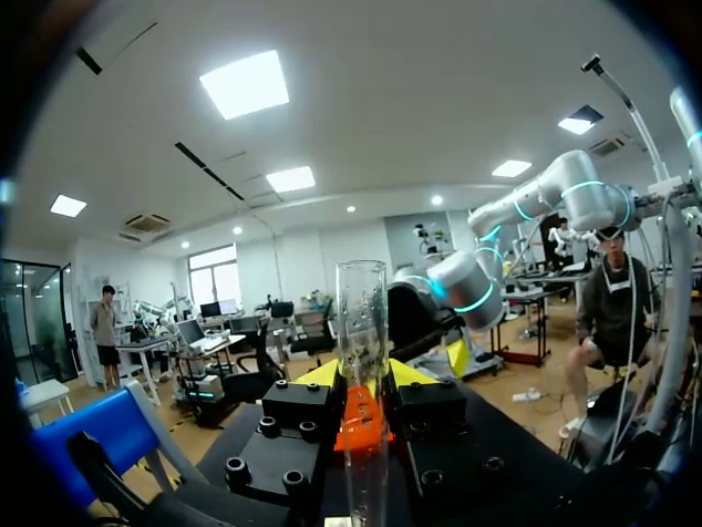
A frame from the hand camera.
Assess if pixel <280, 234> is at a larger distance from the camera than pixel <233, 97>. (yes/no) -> yes
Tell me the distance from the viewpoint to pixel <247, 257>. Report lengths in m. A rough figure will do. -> In camera coordinates, pixel <247, 257> has a depth of 5.1 m.
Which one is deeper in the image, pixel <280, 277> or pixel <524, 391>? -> For pixel <524, 391> versus pixel <280, 277>, the deeper object is pixel <280, 277>.
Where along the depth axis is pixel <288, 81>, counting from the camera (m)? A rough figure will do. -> From the viewpoint of this photo, pixel <288, 81> is 1.4 m away.
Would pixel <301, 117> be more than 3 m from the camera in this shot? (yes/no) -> no
